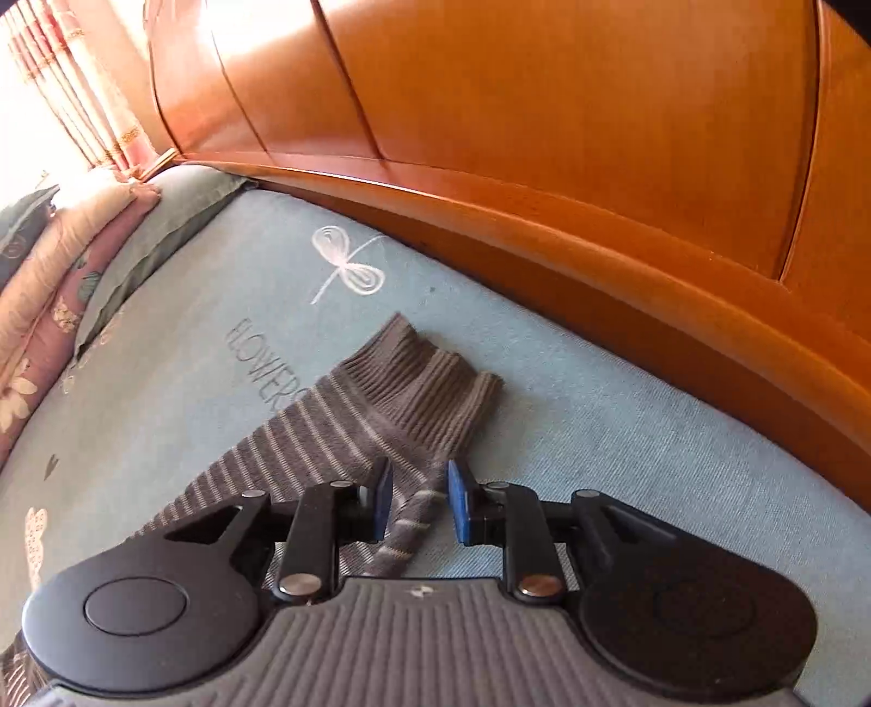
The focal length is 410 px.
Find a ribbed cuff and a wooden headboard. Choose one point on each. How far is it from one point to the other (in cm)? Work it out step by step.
Ribbed cuff: pixel (422, 386), depth ≈ 20.7 cm
Wooden headboard: pixel (657, 175), depth ≈ 11.6 cm
Difference in the image plane ≈ 11.6 cm
Depth difference = 20.7 - 11.6 = 9.1 cm
Distance = √(difference in the image plane² + depth difference²) = √(11.6² + 9.1²) = 14.7 cm
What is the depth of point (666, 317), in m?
0.131
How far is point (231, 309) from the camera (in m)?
0.345
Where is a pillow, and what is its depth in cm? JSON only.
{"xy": [195, 192], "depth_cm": 53.5}
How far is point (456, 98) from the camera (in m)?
0.163
